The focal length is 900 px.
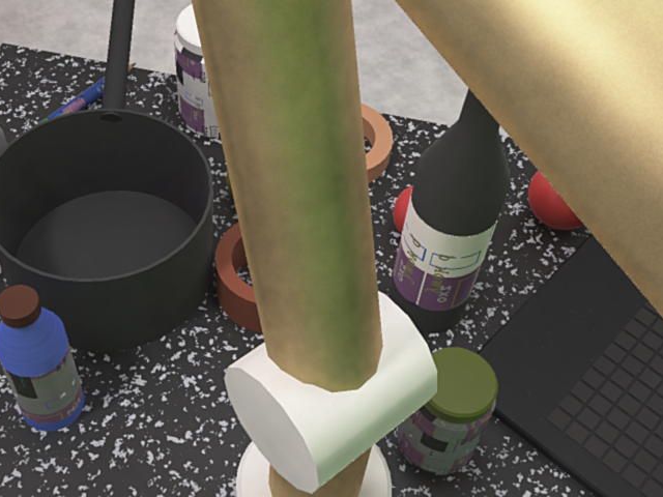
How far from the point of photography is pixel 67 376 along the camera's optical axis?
71.9cm

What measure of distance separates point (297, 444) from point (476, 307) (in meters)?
0.38

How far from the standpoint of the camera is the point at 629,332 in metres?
0.86

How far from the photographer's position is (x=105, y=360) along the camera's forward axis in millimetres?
808

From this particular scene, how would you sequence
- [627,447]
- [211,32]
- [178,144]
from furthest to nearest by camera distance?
1. [178,144]
2. [627,447]
3. [211,32]

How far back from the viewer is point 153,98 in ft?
3.33

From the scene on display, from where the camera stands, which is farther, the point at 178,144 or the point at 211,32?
the point at 178,144

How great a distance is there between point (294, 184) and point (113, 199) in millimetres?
521

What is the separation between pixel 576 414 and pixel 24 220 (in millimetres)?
550

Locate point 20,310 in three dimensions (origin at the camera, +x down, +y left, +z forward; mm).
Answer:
(45, 227, 648)

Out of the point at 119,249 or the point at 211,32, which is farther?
the point at 119,249

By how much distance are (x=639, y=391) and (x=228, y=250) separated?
39.7cm

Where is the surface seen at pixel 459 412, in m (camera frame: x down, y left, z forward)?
(0.125, -0.097, 0.683)

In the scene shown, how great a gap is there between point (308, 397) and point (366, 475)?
217 mm

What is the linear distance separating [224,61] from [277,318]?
16.4cm

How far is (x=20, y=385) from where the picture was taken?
27.58 inches

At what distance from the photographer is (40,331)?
0.67m

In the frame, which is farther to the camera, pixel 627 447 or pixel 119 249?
pixel 119 249

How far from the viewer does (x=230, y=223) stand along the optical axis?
916 mm

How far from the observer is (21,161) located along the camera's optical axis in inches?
32.50

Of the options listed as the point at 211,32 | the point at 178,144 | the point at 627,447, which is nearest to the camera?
the point at 211,32

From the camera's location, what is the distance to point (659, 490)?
0.76 metres

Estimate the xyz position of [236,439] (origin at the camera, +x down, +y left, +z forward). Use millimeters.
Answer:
(165, 82, 772)
